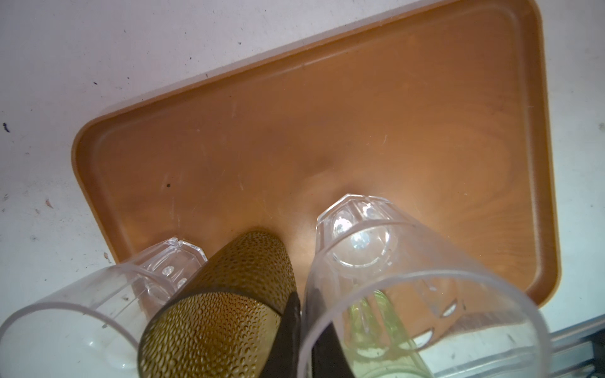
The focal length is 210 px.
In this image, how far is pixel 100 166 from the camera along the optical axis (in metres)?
0.177

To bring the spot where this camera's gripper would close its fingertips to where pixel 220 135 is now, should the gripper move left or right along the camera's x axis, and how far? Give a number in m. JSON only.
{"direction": "left", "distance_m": 0.069}

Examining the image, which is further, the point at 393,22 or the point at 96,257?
the point at 96,257

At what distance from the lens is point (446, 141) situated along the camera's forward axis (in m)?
0.184

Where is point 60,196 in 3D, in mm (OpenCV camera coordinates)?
(-212, 8, 184)

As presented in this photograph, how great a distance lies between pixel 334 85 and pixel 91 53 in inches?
7.61

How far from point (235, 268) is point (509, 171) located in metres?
0.240

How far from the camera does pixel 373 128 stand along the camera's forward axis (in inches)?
7.06

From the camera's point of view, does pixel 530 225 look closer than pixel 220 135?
No

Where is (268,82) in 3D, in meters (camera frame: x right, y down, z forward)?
(-0.029, -0.078, 0.171)

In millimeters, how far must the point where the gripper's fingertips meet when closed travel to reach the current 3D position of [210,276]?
47

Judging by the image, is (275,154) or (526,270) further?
(526,270)

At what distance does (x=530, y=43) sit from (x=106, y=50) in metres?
0.336

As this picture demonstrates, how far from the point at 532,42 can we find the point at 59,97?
1.247ft

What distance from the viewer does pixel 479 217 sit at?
0.645 ft

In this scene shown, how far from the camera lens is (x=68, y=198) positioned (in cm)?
18.5

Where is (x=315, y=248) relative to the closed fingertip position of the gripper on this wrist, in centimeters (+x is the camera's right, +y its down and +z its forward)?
(1.1, 0.2, 9.9)

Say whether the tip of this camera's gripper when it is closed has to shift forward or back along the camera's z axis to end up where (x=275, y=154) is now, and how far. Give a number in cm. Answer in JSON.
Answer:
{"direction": "forward", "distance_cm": 8.6}

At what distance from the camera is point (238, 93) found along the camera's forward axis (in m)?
0.171

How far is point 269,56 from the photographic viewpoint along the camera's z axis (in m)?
0.171

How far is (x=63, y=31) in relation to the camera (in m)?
0.164

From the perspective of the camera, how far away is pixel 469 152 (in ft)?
0.610

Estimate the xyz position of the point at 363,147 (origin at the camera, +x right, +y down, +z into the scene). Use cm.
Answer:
(5.1, -3.1, 18.2)

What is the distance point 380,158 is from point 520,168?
5.07 inches
